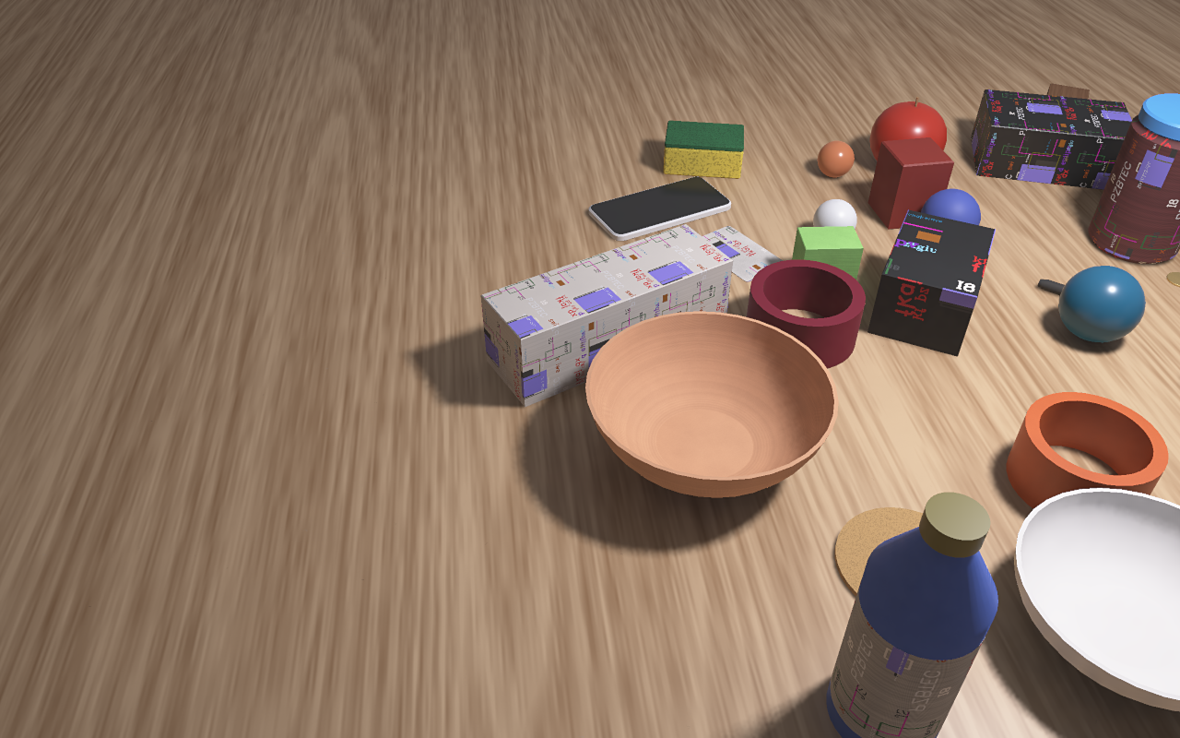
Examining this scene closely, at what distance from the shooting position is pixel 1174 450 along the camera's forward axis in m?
0.730

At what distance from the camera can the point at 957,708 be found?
0.566m

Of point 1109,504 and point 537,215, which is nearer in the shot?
point 1109,504

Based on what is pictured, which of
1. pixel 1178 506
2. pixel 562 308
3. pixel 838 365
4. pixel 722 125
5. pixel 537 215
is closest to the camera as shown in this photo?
pixel 1178 506

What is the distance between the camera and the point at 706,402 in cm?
76.3

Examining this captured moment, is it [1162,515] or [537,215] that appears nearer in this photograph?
[1162,515]

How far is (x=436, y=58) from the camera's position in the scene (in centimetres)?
130.4

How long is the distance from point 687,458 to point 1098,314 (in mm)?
379

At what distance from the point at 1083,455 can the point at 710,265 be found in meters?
0.327

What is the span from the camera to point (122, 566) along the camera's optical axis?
2.117 feet

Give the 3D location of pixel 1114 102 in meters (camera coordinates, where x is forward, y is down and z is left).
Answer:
(1.058, -0.300, -0.591)

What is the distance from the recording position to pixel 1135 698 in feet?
1.764

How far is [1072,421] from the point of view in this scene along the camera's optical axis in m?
0.716

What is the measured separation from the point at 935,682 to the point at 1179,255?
2.187 feet

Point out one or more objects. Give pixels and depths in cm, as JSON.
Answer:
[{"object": "plug", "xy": [1051, 286], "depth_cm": 88.1}, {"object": "box", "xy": [931, 282], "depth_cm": 78.8}]

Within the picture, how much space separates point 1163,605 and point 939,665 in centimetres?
24.6

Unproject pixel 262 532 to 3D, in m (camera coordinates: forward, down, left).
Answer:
(0.668, 0.117, 0.233)

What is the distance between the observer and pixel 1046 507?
2.062 ft
